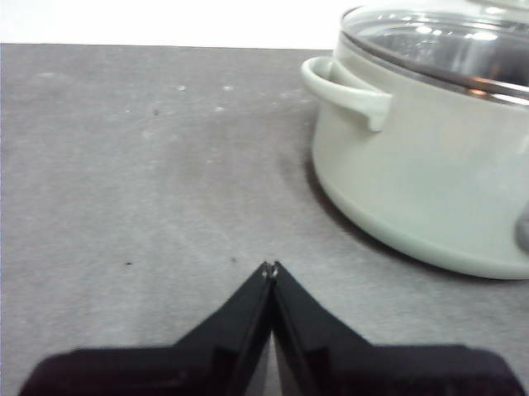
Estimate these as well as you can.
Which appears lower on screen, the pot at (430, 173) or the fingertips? the fingertips
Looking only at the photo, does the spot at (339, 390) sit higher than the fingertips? no
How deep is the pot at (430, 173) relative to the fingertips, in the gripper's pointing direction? ~11.0 centimetres
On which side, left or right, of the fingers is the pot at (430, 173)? right
